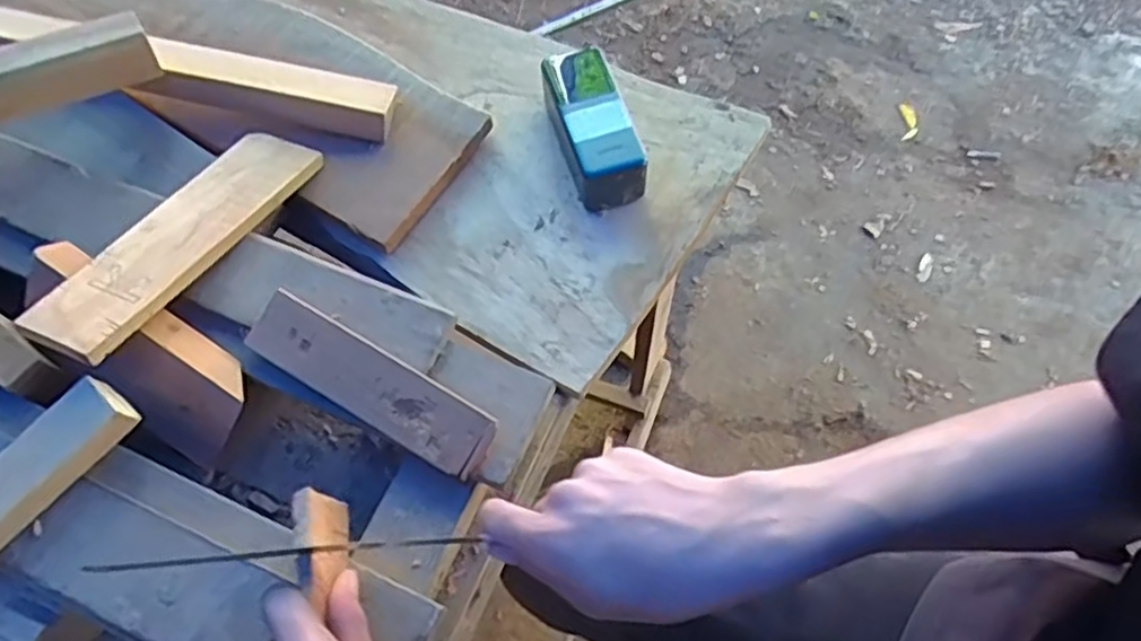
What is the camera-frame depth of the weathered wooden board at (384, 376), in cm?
49.6
